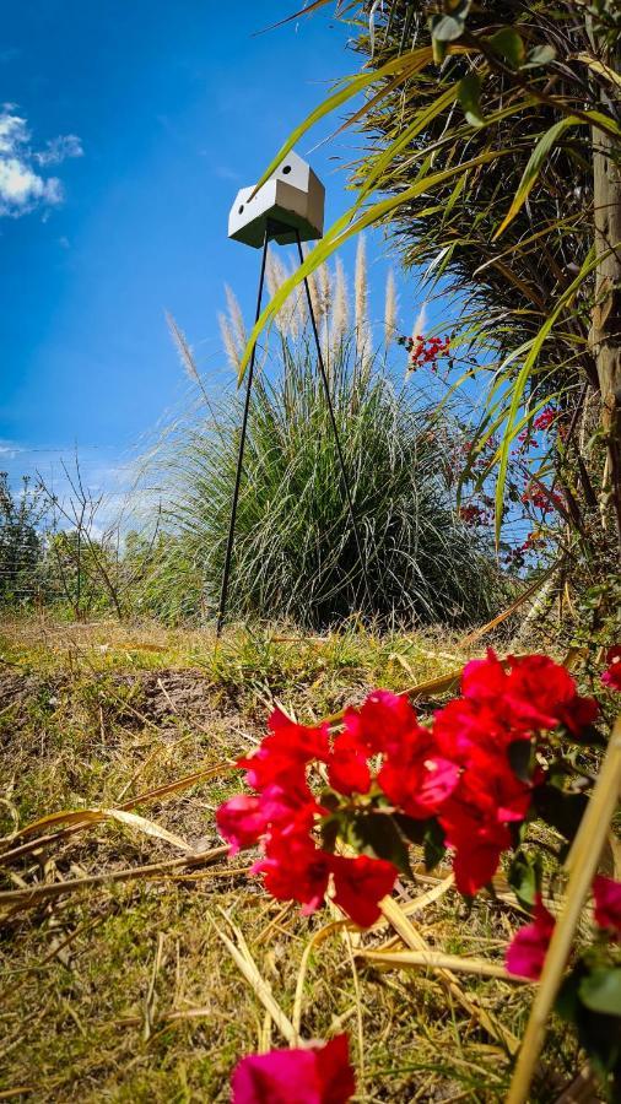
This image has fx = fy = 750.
distance camera to the birdhouse near 280,206 = 261cm
the thin metal pole near 242,453 depth estimate = 277cm
depth reading for point 613,221 = 131cm
closer to viewer point 605,540 vs point 487,823 = Point 487,823
depth at point 491,743 = 74cm
Euclidean the thin metal pole near 242,453–point 491,743 = 215cm
point 487,823 distance from the birdhouse near 280,206 = 241cm
